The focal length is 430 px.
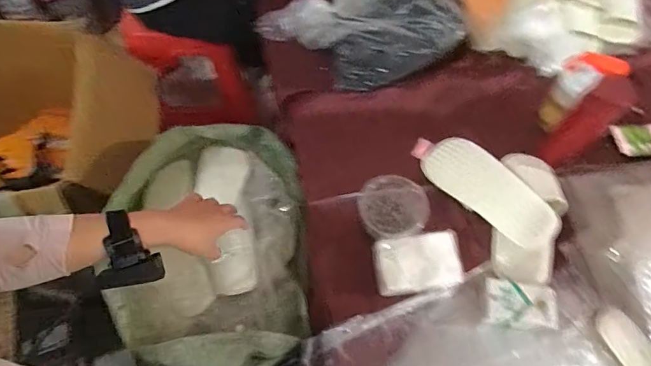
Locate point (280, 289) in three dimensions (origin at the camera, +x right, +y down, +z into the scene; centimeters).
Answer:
(-8.4, 20.2, 82.1)

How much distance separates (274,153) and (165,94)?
2.822ft

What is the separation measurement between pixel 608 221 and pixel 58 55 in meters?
1.184

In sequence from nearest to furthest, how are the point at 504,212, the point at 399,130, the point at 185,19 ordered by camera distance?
the point at 504,212
the point at 399,130
the point at 185,19

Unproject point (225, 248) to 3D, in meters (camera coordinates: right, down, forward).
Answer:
(-0.190, 0.125, 0.831)

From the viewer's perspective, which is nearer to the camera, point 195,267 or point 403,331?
point 403,331

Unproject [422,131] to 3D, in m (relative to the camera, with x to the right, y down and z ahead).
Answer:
(0.211, -0.113, 0.929)

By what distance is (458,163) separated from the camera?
2.615 feet

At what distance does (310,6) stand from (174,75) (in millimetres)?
854

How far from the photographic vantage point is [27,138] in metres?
0.974

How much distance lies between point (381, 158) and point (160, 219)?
0.583 m

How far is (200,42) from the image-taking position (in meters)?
1.180

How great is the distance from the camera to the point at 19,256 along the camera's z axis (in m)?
0.420

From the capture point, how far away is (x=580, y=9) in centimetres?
97.6

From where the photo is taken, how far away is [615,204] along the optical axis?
2.372ft

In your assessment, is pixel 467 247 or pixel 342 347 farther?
pixel 467 247

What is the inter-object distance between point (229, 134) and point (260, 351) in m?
0.446

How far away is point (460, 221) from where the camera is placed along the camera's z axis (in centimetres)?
79.1

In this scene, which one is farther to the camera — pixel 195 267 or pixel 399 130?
pixel 399 130

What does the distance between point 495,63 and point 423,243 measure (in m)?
0.532

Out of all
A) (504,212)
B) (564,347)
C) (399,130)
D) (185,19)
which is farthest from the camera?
(185,19)

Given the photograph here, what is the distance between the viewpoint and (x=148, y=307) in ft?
2.247

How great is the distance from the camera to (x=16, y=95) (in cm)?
108.4
